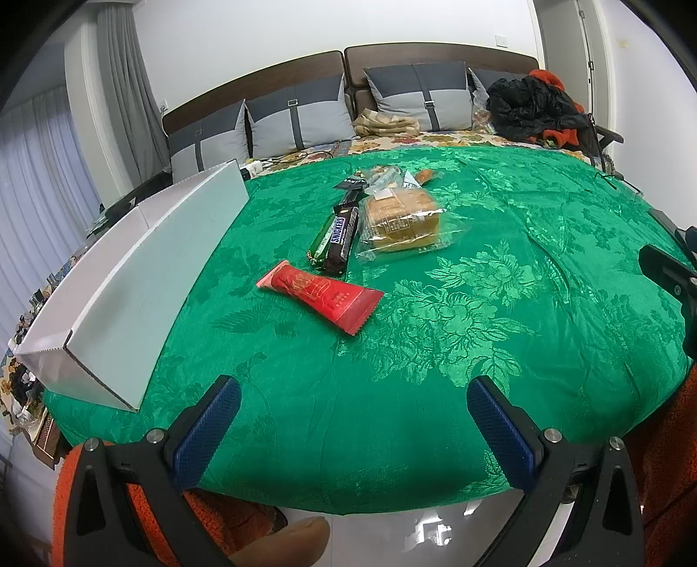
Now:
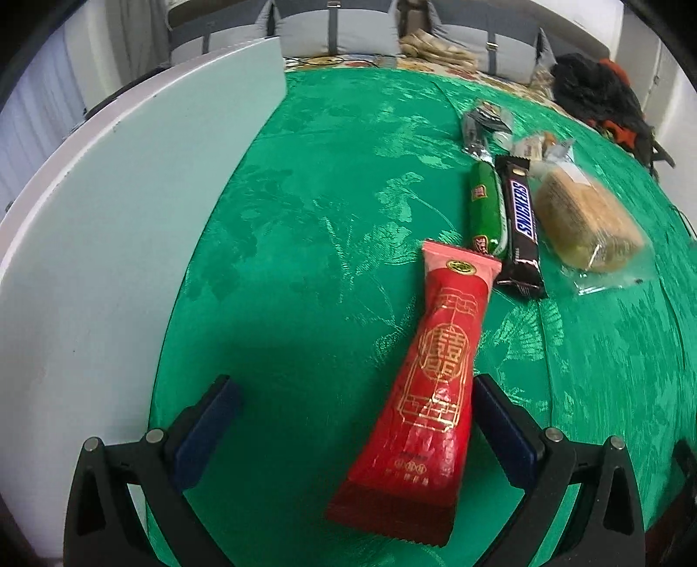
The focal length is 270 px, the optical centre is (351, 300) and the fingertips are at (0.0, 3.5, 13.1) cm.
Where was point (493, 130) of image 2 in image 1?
[360, 189]
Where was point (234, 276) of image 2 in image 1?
[207, 294]
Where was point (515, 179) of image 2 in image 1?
[339, 216]
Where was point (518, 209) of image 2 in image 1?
[335, 231]
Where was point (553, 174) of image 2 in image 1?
[367, 201]
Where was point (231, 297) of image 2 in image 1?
[205, 302]
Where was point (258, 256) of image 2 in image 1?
[219, 285]
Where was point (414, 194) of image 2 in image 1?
[295, 243]
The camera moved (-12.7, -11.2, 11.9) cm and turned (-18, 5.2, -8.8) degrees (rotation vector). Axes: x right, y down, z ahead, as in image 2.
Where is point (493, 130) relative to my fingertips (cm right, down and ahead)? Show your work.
In image 1: (360, 189)
Lens distortion: too large to triangulate
Depth ~ 20.0 cm
Right of the camera ~ 14.1 cm
Down from the camera ~ -16.8 cm
From the fingertips = (right, down, depth) - fingertips = (14.1, -16.8, 20.0) - (0.0, 3.5, 13.1) = (14.1, -20.3, 6.9) cm
Would closing now pinch that exact spot? no
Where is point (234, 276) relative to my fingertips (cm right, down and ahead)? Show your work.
In image 1: (207, 294)
Lens distortion: significant, but it mostly cancels in the depth
Without the rotation = (207, 294) rotated by (18, -5.2, 8.8) degrees = (171, 175)
Disparity in y = 175 - 276 = -101 px
Pixels from centre = 175 - 300 = -125 px
Depth = (focal length * move down - pixels from centre * move ahead) / disparity = (270 * (-11.2) - (-125) * 11.9) / (-101) = (-3024 - (-1487.5)) / (-101) = -1536.5 / (-101) = 15.2 cm
Right of the camera ~ -7.1 cm
Down from the camera ~ -1.4 cm
From the fingertips = (right, down, depth) - fingertips = (-7.1, -1.4, 15.2) - (0.0, 3.5, 13.1) = (-7.1, -4.9, 2.1) cm
Would closing now pinch that exact spot? no
